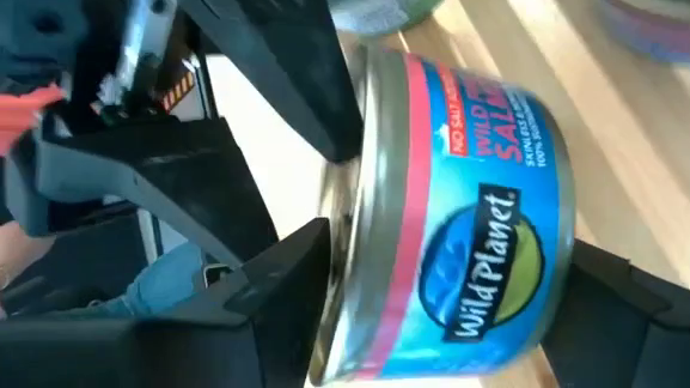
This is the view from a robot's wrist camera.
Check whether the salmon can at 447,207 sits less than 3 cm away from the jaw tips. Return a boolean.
false

